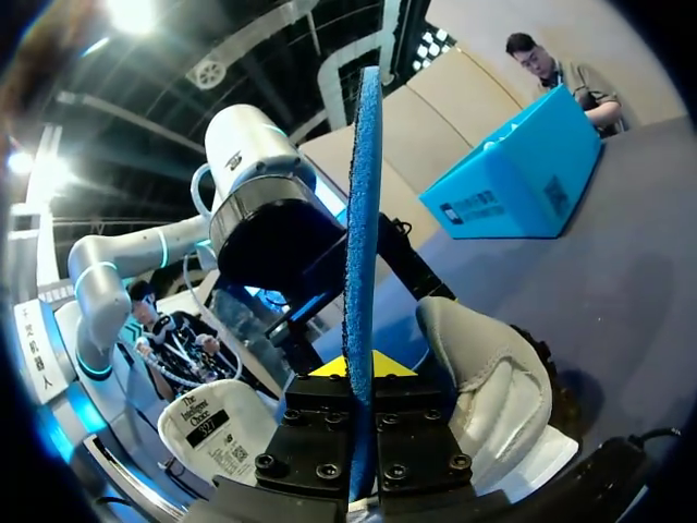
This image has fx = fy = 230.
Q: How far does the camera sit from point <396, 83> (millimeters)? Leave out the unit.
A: 4041
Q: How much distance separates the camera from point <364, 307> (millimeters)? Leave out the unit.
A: 77
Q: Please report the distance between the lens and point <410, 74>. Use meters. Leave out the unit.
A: 3.842
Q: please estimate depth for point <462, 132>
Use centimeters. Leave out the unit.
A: 191.4
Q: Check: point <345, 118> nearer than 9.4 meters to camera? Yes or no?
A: yes
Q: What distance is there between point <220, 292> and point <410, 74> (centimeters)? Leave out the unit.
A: 570.0
